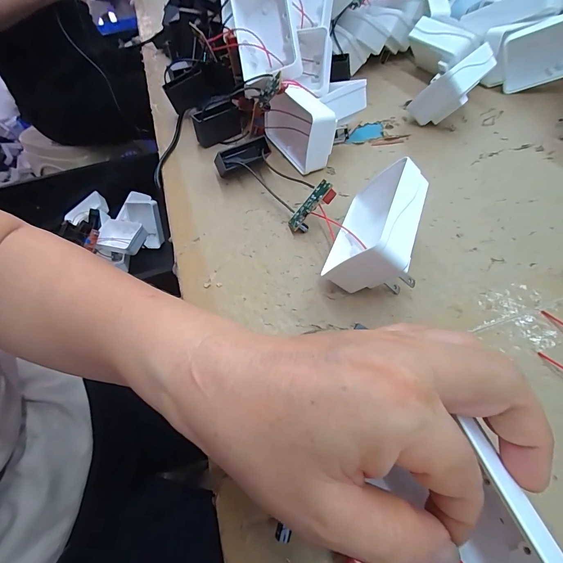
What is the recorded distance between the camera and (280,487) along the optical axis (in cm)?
9.9

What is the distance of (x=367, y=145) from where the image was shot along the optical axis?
0.330 m

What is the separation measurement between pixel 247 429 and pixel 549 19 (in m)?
0.500

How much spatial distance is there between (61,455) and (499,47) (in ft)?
1.872

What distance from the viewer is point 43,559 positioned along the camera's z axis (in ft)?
0.749

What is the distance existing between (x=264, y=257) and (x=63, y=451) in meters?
0.220

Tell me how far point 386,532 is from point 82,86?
3.642 feet

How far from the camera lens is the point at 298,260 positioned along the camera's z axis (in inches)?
9.54

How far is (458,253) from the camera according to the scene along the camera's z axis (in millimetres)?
236

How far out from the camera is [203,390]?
114 mm

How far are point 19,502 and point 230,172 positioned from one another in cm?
30.7

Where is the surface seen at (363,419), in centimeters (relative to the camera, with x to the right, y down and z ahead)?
(2.4, 4.0, 9.2)

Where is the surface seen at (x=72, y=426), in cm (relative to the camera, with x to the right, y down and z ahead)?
(-17.2, 12.0, 26.6)

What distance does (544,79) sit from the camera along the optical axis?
1.164 ft

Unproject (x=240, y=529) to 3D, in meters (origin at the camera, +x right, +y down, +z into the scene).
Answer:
(-0.019, 0.115, 0.150)

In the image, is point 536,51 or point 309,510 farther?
point 536,51

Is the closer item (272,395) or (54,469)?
(272,395)

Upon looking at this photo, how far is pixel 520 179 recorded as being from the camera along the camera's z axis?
27.8cm

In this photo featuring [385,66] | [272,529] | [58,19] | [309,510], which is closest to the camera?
[309,510]

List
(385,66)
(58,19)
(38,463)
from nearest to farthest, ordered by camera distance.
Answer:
(38,463), (385,66), (58,19)

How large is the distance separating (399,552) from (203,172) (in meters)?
0.317

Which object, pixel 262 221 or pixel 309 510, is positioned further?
pixel 262 221

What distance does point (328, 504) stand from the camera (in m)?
0.097
